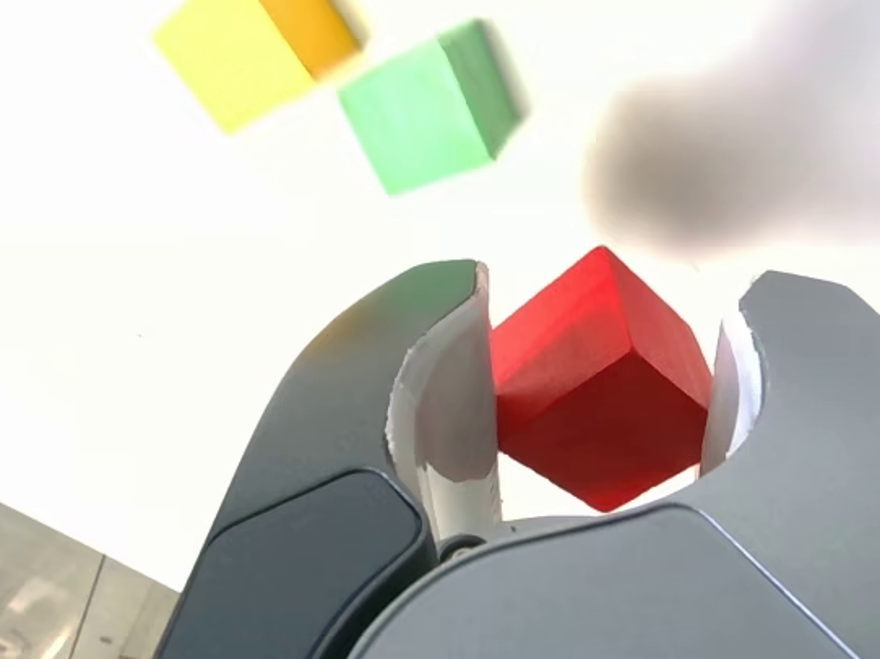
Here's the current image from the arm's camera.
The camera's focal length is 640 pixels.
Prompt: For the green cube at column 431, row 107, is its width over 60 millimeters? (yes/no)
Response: No

